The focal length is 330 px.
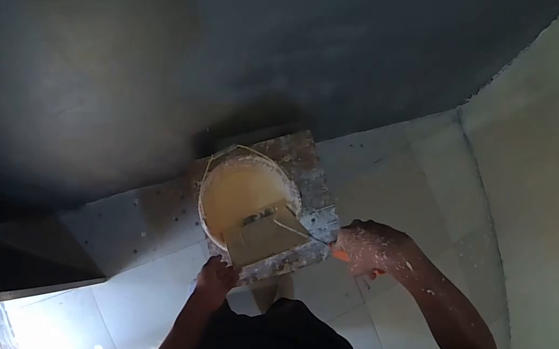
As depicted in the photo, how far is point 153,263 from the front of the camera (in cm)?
144.4

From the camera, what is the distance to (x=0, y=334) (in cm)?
117.6

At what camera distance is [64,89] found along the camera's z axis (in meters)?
0.66

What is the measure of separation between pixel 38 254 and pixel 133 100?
131.4 cm

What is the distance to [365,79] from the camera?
3.591ft

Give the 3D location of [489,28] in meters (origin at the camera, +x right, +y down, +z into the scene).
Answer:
(0.853, -0.552, 1.026)

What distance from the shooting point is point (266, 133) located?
3.805 feet

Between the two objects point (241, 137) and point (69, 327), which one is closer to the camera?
point (241, 137)

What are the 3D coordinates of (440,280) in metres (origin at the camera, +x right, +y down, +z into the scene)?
(0.213, 0.135, 0.381)

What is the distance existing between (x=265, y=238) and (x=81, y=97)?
0.59 m

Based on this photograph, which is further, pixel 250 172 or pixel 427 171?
pixel 427 171

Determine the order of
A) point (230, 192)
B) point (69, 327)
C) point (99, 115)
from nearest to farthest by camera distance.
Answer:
point (99, 115)
point (230, 192)
point (69, 327)

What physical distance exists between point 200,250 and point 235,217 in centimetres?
64.2

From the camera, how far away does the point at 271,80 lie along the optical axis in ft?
2.87

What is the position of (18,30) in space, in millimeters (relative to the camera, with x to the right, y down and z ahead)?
(-551, -316, 503)

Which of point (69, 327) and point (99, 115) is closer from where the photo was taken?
point (99, 115)

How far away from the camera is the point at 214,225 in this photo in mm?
938

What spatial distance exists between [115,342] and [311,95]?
140.4 cm

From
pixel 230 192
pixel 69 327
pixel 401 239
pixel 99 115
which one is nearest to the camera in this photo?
pixel 401 239

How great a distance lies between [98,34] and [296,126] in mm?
778

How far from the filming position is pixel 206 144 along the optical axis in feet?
3.88

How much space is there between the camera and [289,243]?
0.78 m

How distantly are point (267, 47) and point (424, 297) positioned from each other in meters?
0.61
